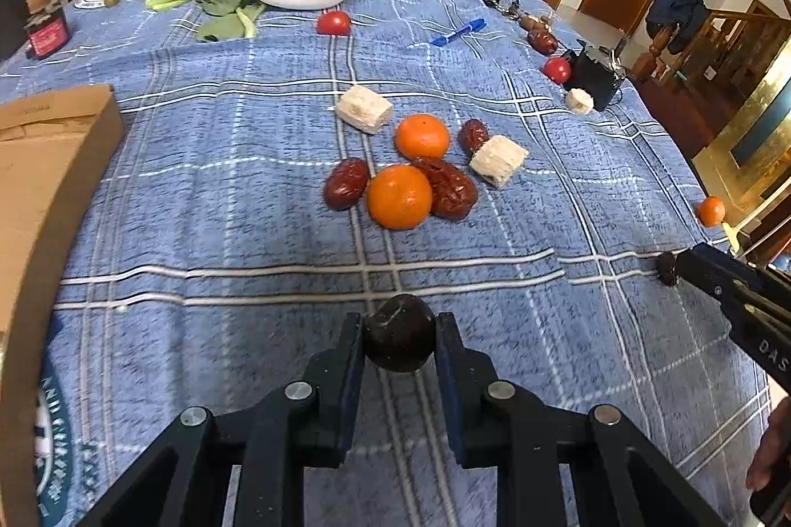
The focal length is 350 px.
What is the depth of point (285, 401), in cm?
7.0
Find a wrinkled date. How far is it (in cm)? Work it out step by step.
Position in the image: (449, 188)
Edge pixels: (437, 158), (461, 219)
Size in pixels = sqrt((461 - 437)^2 + (219 - 158)^2) = 66 px
Actual size: about 3.7 cm
Depth = focal length * actual size / size in pixels = 350 * 3.7 / 66 = 19.6 cm
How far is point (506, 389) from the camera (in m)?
0.075
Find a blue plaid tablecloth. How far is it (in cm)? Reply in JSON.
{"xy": [218, 201], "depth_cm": 17.4}
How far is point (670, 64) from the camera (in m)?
2.120
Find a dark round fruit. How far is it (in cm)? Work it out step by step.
Position in the image: (398, 351)
Edge pixels: (398, 295), (401, 373)
Size in pixels = sqrt((401 - 398)^2 + (373 - 295)^2) = 78 px
Actual size: about 2.6 cm
Depth = focal length * actual size / size in pixels = 350 * 2.6 / 78 = 11.7 cm
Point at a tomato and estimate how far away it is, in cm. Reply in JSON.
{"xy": [333, 23], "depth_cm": 27.7}
